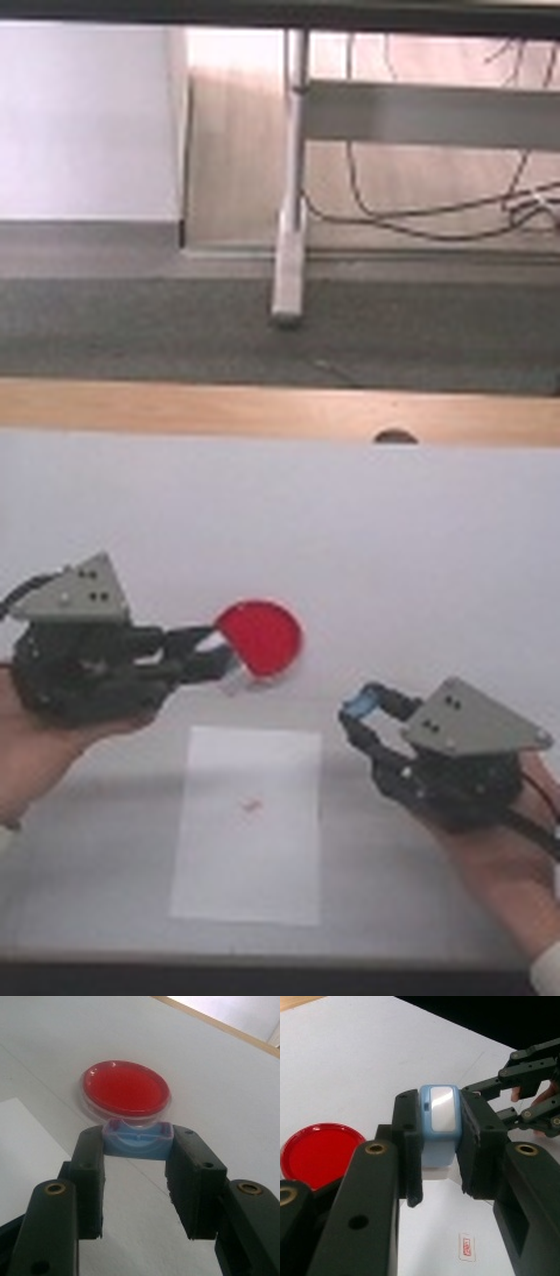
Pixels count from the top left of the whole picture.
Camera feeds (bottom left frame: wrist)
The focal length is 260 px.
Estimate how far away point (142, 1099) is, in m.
0.215
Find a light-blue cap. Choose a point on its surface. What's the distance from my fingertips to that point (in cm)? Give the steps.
Where the fingertips would meet: pixel (133, 1147), depth ≈ 11.2 cm
Light-blue cap: pixel (137, 1138), depth ≈ 8.3 cm
Ahead = object depth - fingertip depth = 8.3 - 11.2 = -2.9 cm
Right of the fingertips ≈ -0.1 cm
Down from the fingertips ≈ -0.5 cm
Total distance = √(ahead² + right² + down²) = √((-2.9)² + (-0.1)² + (-0.5)²) = 2.9 cm
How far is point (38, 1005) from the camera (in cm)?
34.6
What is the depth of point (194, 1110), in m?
0.236
